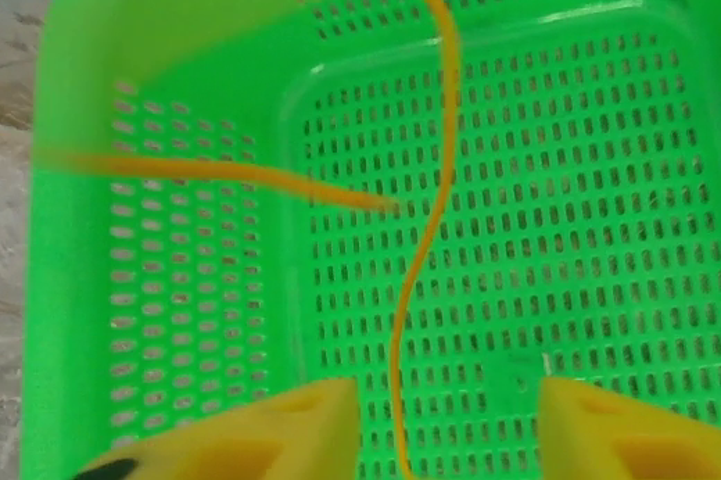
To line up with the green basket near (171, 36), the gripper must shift left.
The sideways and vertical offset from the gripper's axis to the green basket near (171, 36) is 10.0 centimeters to the left and 4.2 centimeters up.
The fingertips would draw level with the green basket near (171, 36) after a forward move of 13.2 centimeters.
